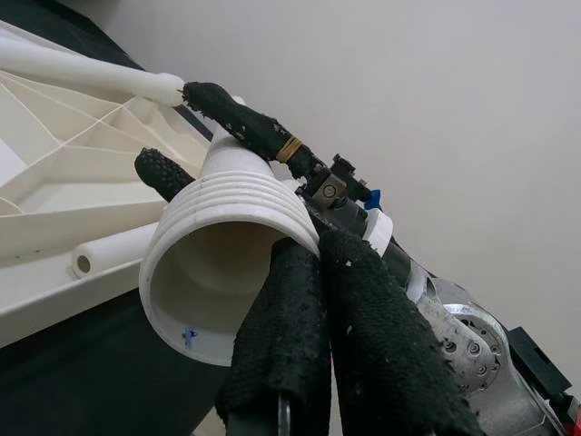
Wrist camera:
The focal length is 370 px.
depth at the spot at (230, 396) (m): 0.056
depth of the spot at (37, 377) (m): 0.168
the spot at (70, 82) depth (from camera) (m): 0.401
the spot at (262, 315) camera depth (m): 0.062
